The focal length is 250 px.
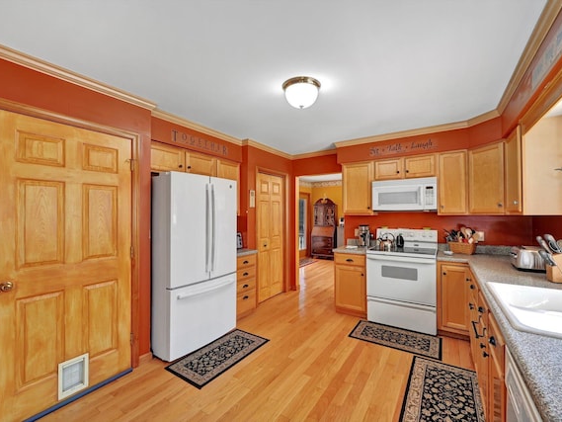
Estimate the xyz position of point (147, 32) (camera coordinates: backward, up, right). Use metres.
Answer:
(-1.52, 1.05, -0.78)

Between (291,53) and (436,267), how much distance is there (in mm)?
2577

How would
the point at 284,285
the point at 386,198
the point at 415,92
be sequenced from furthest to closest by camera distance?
1. the point at 284,285
2. the point at 386,198
3. the point at 415,92

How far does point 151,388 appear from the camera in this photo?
205 centimetres

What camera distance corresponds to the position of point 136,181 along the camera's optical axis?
2.35m

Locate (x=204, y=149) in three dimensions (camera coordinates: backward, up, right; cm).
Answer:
(-324, 77, -95)

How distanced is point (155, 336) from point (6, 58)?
2378 mm

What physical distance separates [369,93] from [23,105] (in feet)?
8.49

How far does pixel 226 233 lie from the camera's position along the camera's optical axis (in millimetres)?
2865

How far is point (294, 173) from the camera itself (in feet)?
15.2

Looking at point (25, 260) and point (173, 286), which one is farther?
point (173, 286)

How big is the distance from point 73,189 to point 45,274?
630 mm

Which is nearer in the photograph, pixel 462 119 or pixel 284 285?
pixel 462 119

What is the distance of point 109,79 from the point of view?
2048mm

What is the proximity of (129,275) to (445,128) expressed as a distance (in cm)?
377

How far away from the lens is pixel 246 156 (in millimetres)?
3713

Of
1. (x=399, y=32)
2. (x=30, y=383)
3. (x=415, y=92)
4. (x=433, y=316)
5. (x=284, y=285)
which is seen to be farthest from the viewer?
(x=284, y=285)

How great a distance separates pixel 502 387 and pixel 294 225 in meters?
3.57

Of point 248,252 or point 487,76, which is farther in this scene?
point 248,252

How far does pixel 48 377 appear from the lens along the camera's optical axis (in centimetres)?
184

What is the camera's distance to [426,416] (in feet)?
5.52

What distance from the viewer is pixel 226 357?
2.45 meters

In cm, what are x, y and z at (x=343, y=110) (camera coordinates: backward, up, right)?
(-262, 105, 65)
